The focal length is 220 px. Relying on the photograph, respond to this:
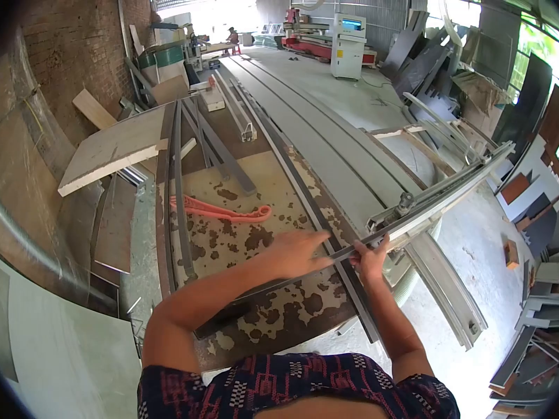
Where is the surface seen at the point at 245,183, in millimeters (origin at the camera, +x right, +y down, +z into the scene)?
(-120, -92, 757)

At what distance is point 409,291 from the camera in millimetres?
1280

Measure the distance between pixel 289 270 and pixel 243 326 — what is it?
0.812ft

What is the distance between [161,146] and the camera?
0.969m

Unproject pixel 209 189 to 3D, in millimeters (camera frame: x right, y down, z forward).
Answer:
(-254, -70, 753)

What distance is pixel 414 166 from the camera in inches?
90.36

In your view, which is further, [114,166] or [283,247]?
[114,166]

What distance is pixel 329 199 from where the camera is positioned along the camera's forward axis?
28.16 inches

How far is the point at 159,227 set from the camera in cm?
63.7

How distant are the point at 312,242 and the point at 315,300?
0.224 m

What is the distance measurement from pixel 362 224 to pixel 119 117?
306.9 cm

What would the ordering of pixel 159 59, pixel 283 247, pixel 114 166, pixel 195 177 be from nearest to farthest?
pixel 283 247, pixel 195 177, pixel 114 166, pixel 159 59

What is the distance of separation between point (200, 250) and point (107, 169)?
89.3 cm

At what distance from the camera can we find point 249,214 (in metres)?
0.657

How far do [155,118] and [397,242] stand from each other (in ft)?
5.196

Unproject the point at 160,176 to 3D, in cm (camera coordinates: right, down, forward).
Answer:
(-51.1, -13.4, 80.9)

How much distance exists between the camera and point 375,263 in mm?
426

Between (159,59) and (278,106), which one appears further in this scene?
(159,59)

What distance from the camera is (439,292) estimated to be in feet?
1.857

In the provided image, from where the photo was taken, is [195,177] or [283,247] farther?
[195,177]

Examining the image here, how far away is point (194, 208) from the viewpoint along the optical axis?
0.681m

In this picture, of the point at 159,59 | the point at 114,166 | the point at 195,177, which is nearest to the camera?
the point at 195,177

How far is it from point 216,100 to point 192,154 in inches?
22.68
